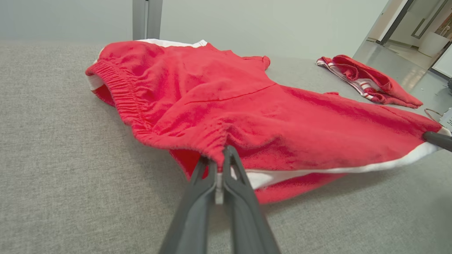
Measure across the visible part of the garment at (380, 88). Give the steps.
Physical size ~ 23.8 cm
Edge pixels: (321, 57), (417, 108)
Size in pixels = sqrt((417 - 321)**2 + (108 - 57)**2) = 109 px
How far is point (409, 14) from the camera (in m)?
3.314
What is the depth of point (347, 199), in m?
0.202
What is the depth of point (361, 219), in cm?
19.1
